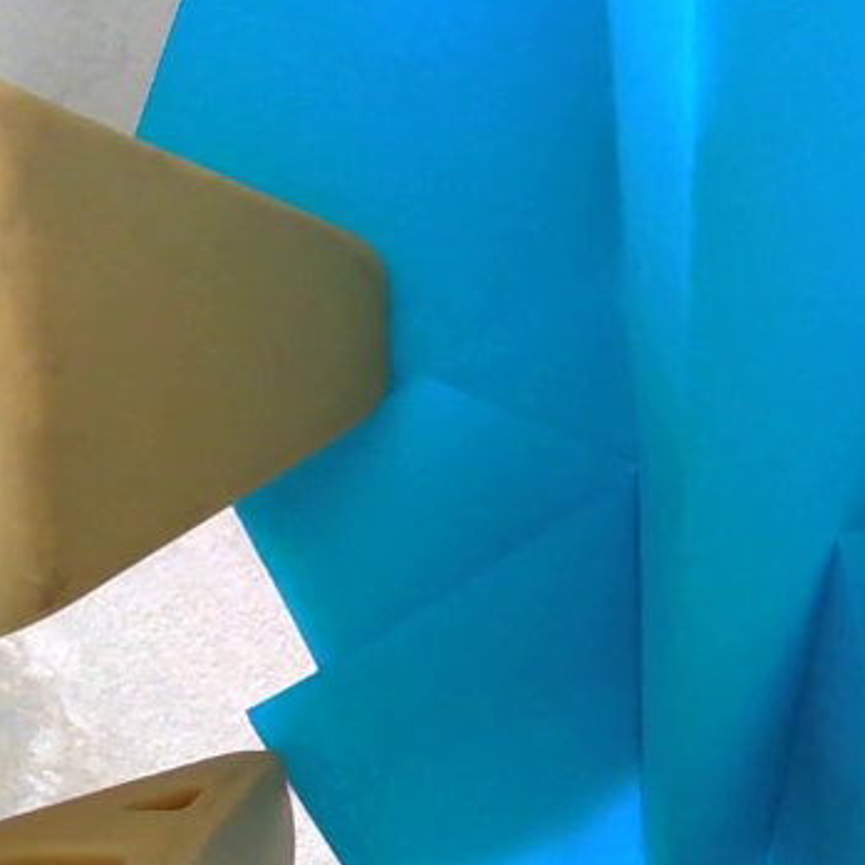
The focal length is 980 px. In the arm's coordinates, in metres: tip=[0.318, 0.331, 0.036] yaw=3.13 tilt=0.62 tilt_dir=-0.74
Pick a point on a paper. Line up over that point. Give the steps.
Paper: at (858, 219)
Going straight down, the gripper lands at: (561, 788)
Error right in the picture ≈ 0.027 m
Error up in the picture ≈ 0.053 m
Picture right, in the arm's axes = (cos(yaw), sin(yaw)) = (cos(3.13), sin(3.13)) = (-1.000, 0.012)
Picture up, in the arm's axes = (-sin(yaw), cos(yaw)) = (-0.012, -1.000)
Move = error right × picture right + error up × picture up = 0.027 × (-1.000, 0.012) + 0.053 × (-0.012, -1.000) = (-0.028, -0.053) m
New position = tip + move = (0.318, 0.331) + (-0.028, -0.053) = (0.290, 0.278) m
Distance to move = √((-0.028)² + (-0.053)²) = 0.060 m
Lined up before the move (within 0.02 m)? 0.060 ≥ 0.02, so no
